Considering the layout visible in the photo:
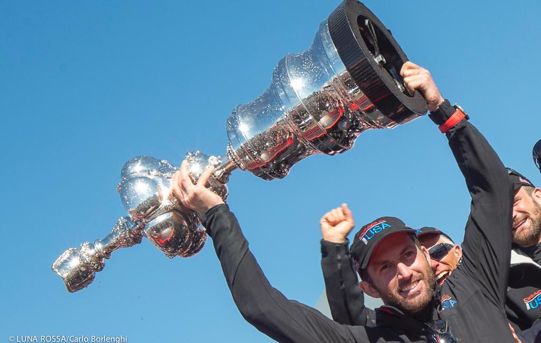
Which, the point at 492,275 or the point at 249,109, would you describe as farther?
the point at 249,109

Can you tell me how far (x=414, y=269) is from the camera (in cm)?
337

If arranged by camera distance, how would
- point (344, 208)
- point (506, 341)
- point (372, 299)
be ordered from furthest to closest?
point (372, 299) > point (344, 208) > point (506, 341)

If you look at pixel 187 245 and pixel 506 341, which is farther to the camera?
pixel 187 245

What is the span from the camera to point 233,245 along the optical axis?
329cm

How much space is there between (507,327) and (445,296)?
0.36 metres

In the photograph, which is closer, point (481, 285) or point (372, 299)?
point (481, 285)

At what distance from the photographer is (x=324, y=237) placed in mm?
3617

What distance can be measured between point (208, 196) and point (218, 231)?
296 mm

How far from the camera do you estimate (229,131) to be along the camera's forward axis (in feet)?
13.3

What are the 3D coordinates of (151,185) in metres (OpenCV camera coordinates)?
(-0.84, 0.10, 4.18)

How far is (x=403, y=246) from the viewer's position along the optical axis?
348 centimetres

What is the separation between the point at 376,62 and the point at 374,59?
0.02 m

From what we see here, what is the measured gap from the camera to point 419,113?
3514 mm

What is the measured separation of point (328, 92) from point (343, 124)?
24 centimetres

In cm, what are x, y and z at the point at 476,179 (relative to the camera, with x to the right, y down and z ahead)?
(122, 5, 351)

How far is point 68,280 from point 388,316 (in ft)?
8.27

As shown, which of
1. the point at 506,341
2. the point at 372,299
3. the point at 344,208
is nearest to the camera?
the point at 506,341

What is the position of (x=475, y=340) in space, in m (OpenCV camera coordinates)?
(1.08, 0.89, 3.11)

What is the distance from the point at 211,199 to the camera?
356 cm

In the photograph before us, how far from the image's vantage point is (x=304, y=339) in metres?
3.12

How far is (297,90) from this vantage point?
3756mm

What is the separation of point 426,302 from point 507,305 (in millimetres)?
1268
